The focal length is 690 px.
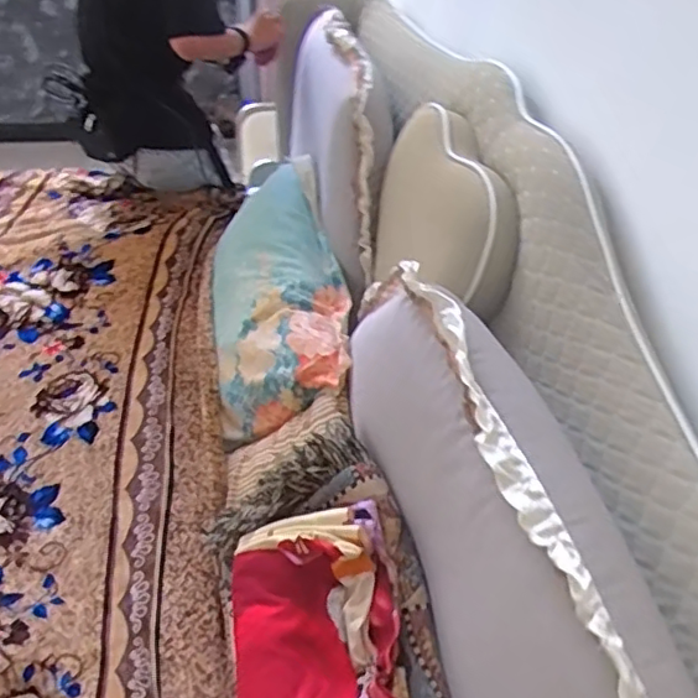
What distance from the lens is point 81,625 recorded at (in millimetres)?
1027

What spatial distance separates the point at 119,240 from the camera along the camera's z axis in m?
1.716

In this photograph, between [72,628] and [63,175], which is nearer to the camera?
[72,628]

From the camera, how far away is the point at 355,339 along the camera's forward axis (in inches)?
46.25

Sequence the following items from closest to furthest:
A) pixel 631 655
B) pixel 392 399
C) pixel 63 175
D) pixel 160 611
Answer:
pixel 631 655
pixel 392 399
pixel 160 611
pixel 63 175

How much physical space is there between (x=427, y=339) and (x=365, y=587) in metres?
0.326

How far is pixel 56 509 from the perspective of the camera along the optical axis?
115.3cm

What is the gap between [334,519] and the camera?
91.5cm

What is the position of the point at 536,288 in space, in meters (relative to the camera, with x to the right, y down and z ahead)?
(0.258, -0.082, 0.963)

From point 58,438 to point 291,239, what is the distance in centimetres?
60.5

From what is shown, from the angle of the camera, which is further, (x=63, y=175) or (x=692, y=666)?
(x=63, y=175)

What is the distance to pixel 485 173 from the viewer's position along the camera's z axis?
1.079 metres

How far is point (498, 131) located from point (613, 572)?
74.0 cm

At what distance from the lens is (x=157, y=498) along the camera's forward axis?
118.0 centimetres

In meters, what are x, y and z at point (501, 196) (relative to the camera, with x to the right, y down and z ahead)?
(0.229, -0.229, 1.051)

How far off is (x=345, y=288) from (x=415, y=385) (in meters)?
0.557

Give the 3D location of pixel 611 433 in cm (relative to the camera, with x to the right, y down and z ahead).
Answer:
(31.1, 10.0, 82.7)

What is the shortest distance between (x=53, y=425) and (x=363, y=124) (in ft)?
2.711

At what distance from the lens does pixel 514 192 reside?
1049 millimetres

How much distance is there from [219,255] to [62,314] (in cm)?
36.9

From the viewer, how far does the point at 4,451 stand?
1.209m

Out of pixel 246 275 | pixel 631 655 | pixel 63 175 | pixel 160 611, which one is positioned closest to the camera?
pixel 631 655

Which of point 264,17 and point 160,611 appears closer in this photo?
point 160,611
